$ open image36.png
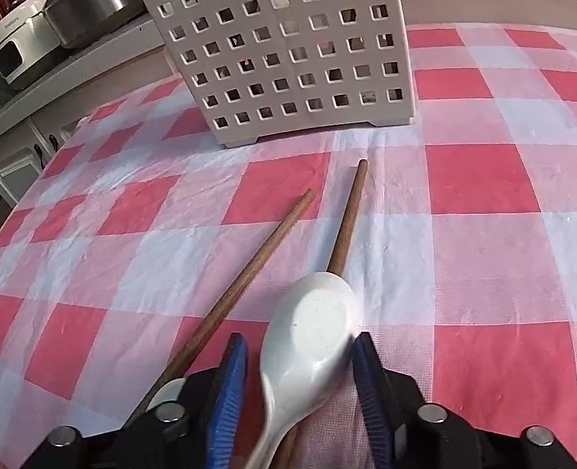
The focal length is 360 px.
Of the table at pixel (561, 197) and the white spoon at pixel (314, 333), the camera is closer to the white spoon.
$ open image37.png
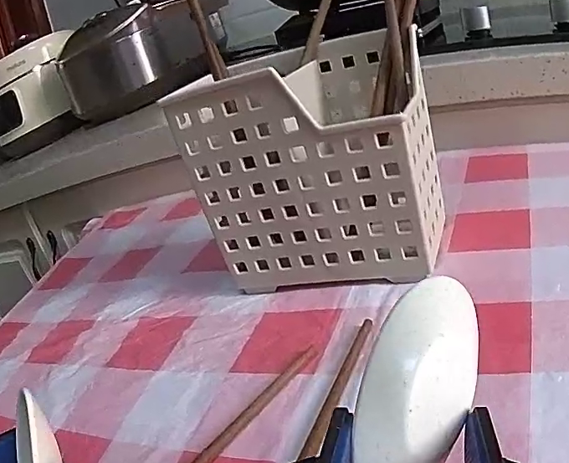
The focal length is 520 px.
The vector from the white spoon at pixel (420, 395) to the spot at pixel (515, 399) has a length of thirteen centimetres.
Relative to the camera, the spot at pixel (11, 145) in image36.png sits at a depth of sixty-four centimetres.
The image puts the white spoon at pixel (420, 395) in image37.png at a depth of eleven centimetres.
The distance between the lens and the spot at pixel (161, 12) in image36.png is eighteen centimetres.
